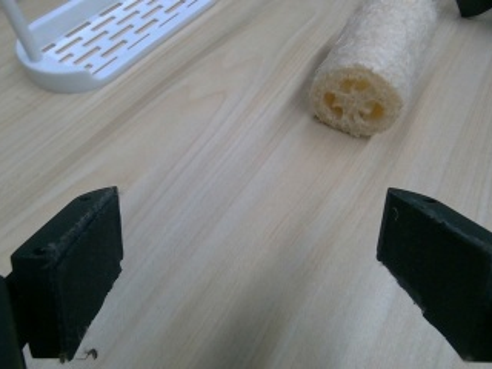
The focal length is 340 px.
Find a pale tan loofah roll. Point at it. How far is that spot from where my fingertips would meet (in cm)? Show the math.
Where the fingertips would meet: pixel (249, 206), depth ~ 11.4 cm
Pale tan loofah roll: pixel (363, 85), depth ~ 15.9 cm
Ahead = object depth - fingertip depth = 15.9 - 11.4 = 4.5 cm
Right of the fingertips ~ 5.8 cm
Down from the fingertips ~ -5.5 cm
Distance = sqrt(ahead**2 + right**2 + down**2) = sqrt(4.5**2 + 5.8**2 + (-5.5)**2) = 9.2 cm
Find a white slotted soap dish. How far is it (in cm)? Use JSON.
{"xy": [82, 43], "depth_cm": 22.8}
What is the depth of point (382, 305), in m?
0.142
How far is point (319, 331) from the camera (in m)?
0.136
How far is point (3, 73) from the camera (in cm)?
21.3
